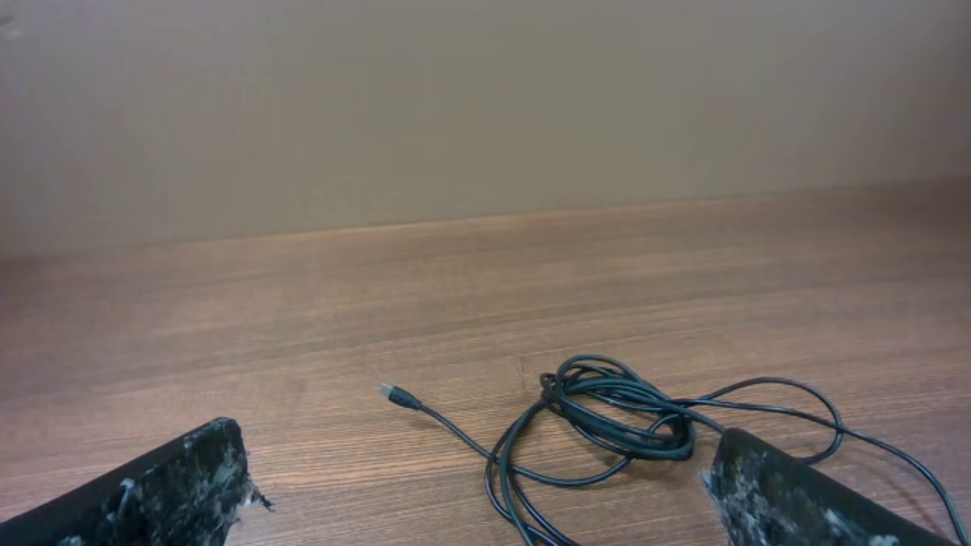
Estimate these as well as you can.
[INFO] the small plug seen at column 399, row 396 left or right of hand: left
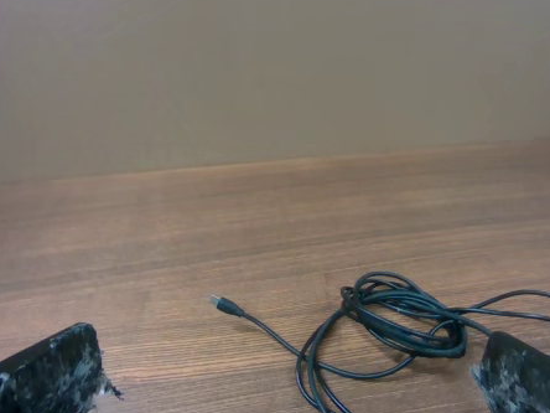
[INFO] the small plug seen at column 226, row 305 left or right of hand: left
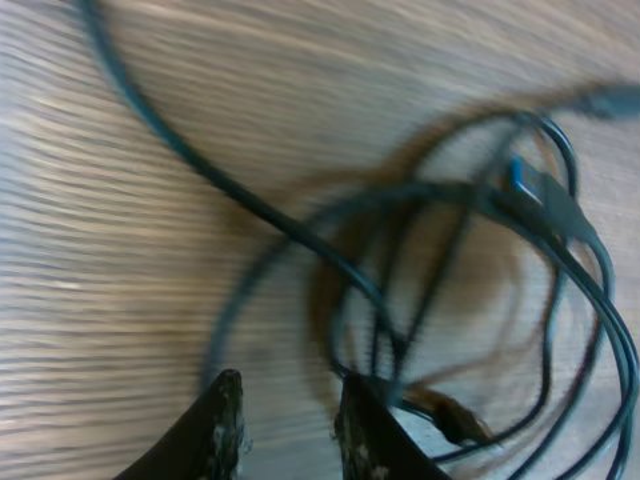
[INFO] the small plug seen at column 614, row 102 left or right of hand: right
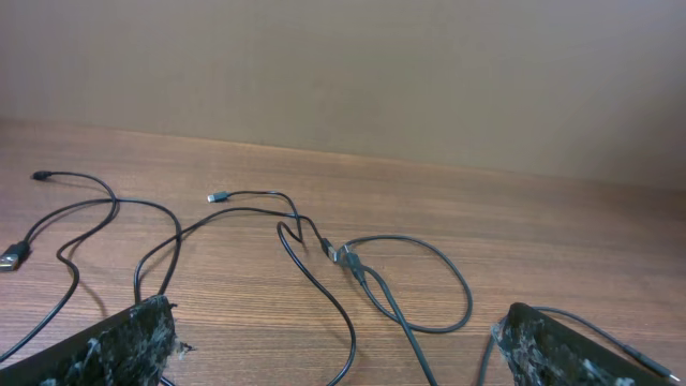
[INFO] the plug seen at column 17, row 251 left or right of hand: left
